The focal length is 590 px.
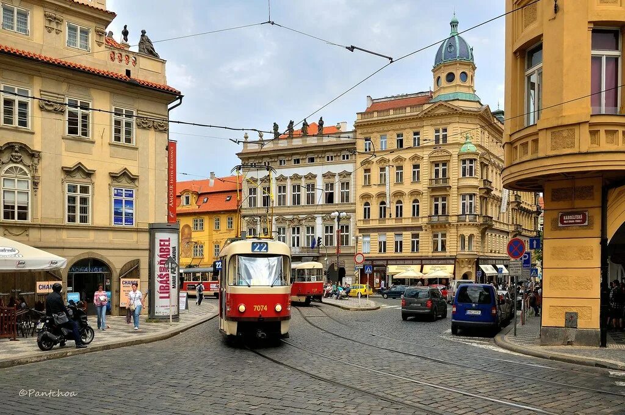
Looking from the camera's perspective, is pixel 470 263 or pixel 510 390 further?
pixel 470 263

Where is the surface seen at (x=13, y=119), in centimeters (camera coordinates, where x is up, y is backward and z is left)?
(375, -2514, 1272)

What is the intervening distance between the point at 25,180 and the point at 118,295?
6692mm

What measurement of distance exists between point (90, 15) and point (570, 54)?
21468 millimetres

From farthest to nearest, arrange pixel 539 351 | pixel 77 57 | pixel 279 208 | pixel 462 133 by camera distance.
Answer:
pixel 279 208 > pixel 462 133 > pixel 77 57 > pixel 539 351

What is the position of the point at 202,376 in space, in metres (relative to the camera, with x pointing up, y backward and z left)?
(-3.39, -11.84, 2.20)

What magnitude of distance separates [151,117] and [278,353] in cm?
1778

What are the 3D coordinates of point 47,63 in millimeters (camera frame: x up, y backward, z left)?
(6214, -25469, 11416)

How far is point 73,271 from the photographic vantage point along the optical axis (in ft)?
87.6

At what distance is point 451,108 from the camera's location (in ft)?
199

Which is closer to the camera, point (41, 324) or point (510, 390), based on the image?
point (510, 390)

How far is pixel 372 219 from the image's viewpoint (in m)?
65.1

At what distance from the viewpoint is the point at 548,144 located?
637 inches

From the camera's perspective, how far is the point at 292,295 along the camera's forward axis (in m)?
40.7

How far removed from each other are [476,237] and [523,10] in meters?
44.9

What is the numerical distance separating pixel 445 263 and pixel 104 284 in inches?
1611

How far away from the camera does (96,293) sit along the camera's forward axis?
21516 mm

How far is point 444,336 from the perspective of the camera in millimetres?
20797

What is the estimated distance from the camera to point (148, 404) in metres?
9.38

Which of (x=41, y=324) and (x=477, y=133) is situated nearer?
(x=41, y=324)

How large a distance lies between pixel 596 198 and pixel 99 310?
16805mm

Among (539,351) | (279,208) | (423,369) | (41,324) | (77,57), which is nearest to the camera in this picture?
(423,369)

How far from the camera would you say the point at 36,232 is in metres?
25.5
